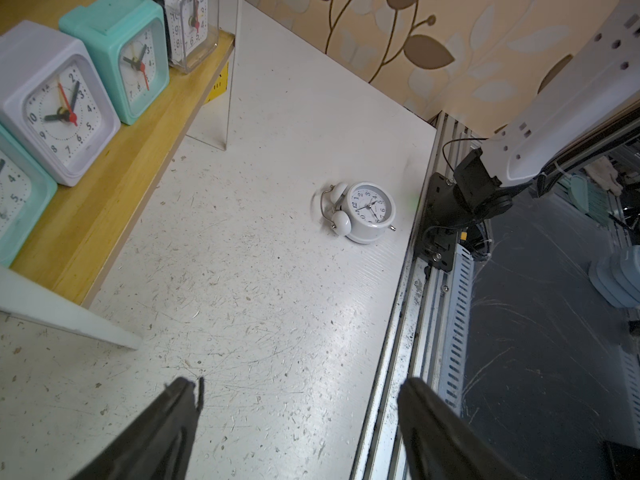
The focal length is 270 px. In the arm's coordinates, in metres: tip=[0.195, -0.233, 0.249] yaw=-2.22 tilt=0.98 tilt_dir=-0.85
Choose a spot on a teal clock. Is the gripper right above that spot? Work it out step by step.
Teal clock: at (120, 27)
Spot straight below the gripper: (238, 390)
Error right in the picture ≈ -0.111 m
Error up in the picture ≈ 0.186 m
Picture right, in the arm's axes = (cos(yaw), sin(yaw)) = (cos(-2.22), sin(-2.22)) = (-0.605, -0.797)
Picture up, in the arm's axes = (-sin(yaw), cos(yaw)) = (0.797, -0.605)
Move = error right × picture right + error up × picture up = -0.111 × (-0.605, -0.797) + 0.186 × (0.797, -0.605) = (0.215, -0.024) m
Target = tip + move = (0.195, -0.233) + (0.215, -0.024) = (0.410, -0.257) m
Length of the move = √(0.215² + (-0.024)²) = 0.216 m
Lined up (within 0.02 m)? 0.216 ≥ 0.02, so no
